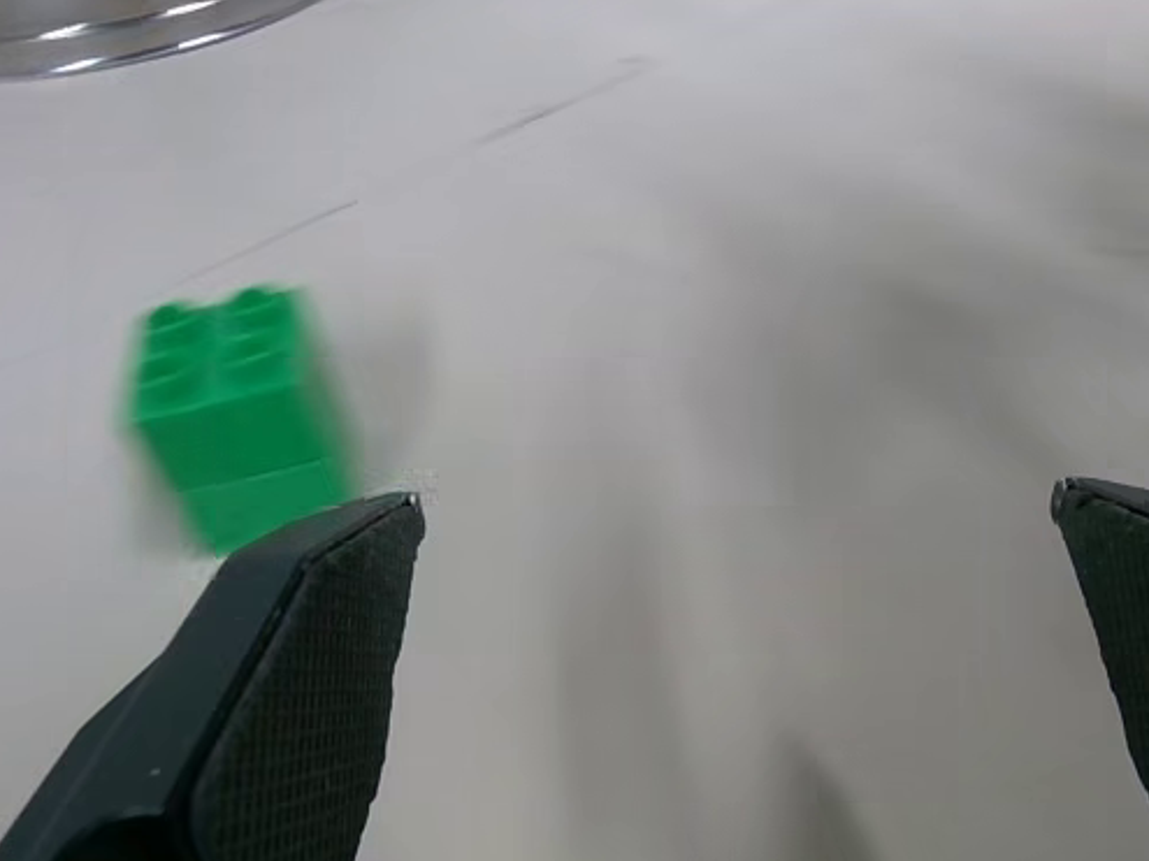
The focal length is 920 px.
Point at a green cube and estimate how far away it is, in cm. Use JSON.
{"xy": [240, 411], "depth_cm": 15.7}
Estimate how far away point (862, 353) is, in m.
0.214
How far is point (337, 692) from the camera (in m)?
0.076
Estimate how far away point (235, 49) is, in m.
0.367
